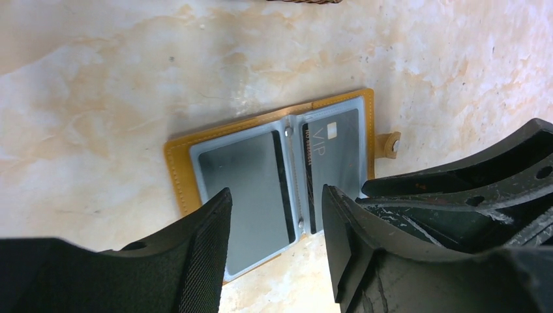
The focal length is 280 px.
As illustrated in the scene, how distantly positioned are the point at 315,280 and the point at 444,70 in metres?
0.230

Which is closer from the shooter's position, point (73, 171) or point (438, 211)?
point (73, 171)

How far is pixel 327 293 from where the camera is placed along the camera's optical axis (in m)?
0.259

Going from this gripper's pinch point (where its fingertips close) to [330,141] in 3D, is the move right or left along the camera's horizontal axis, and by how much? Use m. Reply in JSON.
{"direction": "right", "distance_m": 0.035}

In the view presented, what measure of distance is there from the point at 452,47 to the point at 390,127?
0.105m

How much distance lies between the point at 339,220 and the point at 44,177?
13.7cm

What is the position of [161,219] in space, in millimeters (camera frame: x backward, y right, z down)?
(-164, -70, 37)

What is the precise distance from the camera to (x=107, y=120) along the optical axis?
0.139 meters

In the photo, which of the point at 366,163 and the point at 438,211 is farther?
the point at 366,163

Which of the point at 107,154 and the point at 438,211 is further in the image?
the point at 438,211

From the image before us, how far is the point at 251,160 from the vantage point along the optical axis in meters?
0.174

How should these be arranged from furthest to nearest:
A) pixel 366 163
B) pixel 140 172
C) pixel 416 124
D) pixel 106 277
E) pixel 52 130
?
1. pixel 416 124
2. pixel 366 163
3. pixel 140 172
4. pixel 52 130
5. pixel 106 277

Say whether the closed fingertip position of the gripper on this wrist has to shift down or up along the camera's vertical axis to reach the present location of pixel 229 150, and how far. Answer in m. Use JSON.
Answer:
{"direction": "up", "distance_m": 0.023}

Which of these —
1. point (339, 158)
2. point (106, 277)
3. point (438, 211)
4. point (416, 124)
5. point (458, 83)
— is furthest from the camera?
point (458, 83)

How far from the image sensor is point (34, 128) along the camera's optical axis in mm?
125

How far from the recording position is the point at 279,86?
7.20 inches

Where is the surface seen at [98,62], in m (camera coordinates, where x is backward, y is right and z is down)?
(-0.131, -0.086, -0.044)

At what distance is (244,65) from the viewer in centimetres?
16.8

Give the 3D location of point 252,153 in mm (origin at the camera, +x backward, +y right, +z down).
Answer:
(-174, -18, -2)

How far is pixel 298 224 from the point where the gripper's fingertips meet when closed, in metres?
0.064

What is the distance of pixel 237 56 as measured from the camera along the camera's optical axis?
16.4 centimetres

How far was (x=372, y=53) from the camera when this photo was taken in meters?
0.217

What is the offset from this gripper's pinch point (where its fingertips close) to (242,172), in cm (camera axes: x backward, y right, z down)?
(-2.3, -2.3, -1.0)

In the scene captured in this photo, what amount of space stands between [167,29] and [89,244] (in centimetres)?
12.0

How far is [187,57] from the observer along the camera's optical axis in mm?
151

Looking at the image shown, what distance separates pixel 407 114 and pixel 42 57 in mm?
257

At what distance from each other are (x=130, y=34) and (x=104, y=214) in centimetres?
9.3
